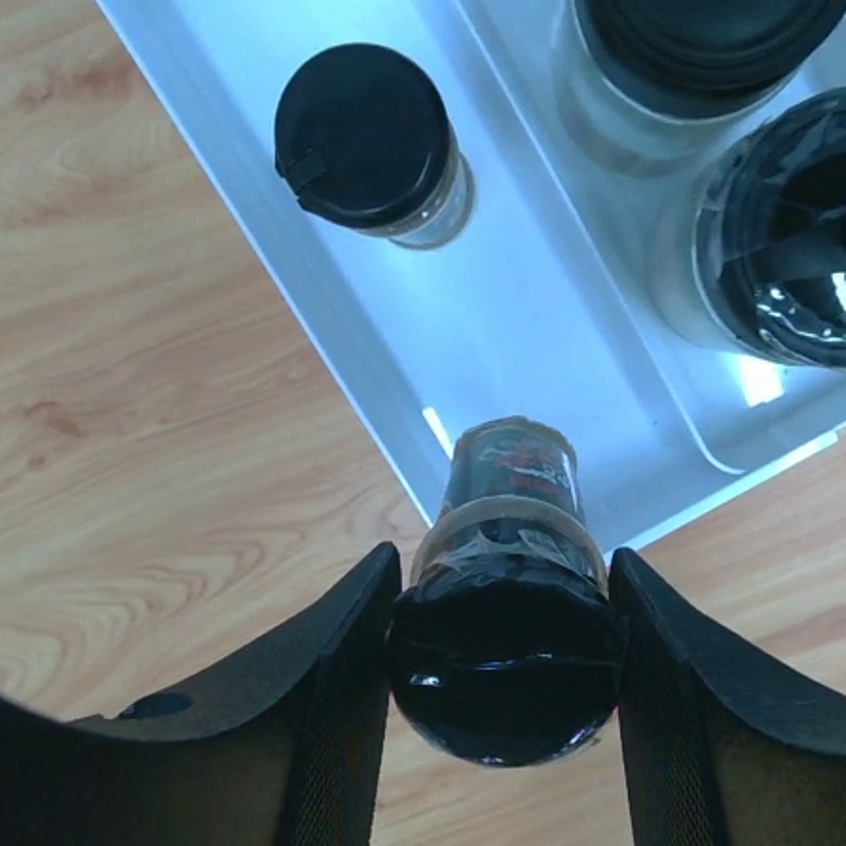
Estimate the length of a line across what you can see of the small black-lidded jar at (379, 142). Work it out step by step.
True size ≈ 4.0 cm
Edge pixels: (351, 228), (407, 59)
Size in the image = √((407 − 351)² + (228 − 59)²) = 178 px
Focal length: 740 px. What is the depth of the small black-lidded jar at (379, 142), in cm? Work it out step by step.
Distance from the camera = focal length × true size ÷ size in the image = 740 × 4.0 ÷ 178 = 16.6 cm
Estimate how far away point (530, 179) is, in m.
0.268
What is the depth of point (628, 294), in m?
0.274
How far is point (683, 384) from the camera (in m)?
0.281
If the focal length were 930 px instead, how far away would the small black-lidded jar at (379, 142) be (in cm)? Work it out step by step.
Distance from the camera = focal length × true size ÷ size in the image = 930 × 4.0 ÷ 178 = 20.9 cm
